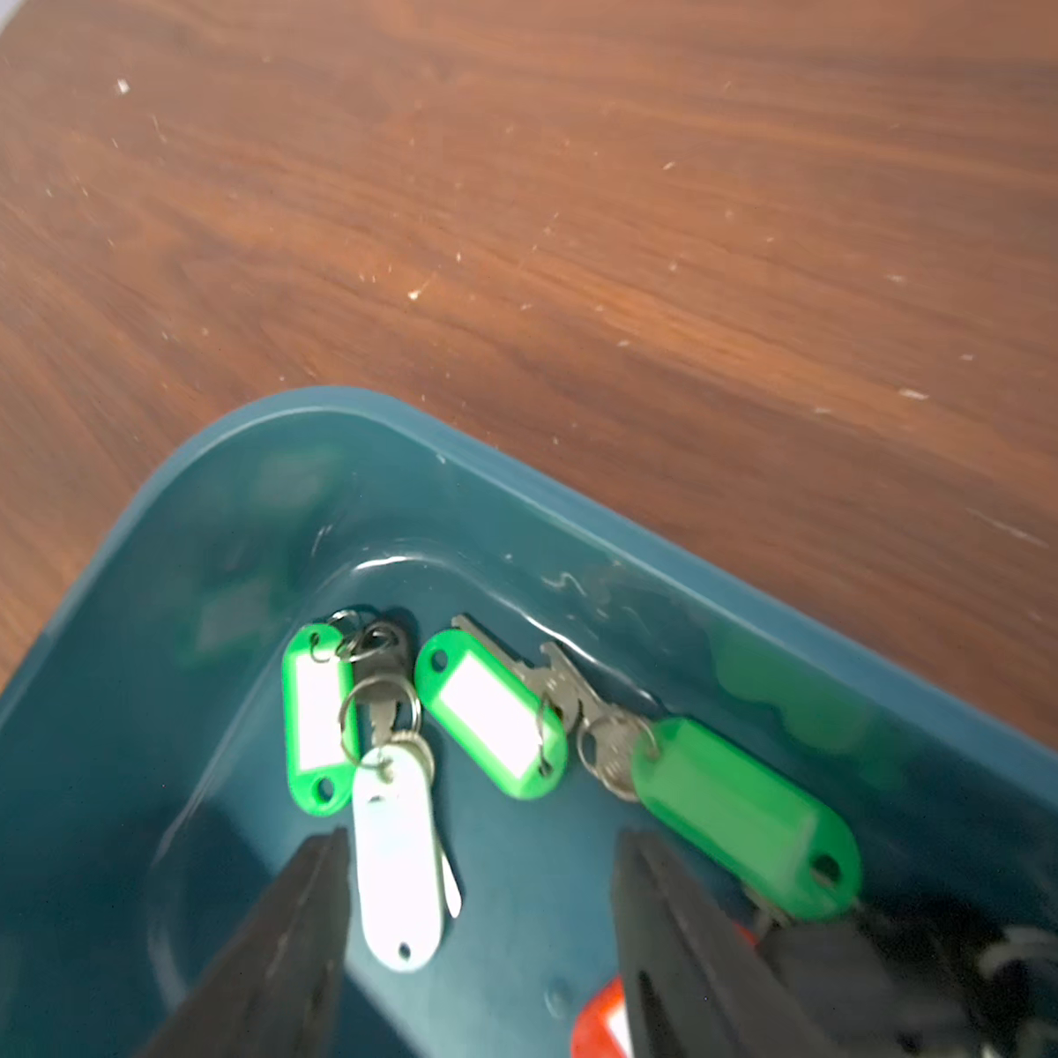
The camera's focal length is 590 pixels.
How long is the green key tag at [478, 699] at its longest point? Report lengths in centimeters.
roughly 4.8 cm

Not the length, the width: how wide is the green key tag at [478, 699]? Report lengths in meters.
roughly 0.022 m

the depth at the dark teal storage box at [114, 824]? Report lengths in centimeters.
roughly 15.2 cm

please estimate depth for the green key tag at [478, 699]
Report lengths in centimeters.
roughly 15.4 cm

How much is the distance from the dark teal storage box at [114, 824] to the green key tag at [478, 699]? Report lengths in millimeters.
roughly 99 mm

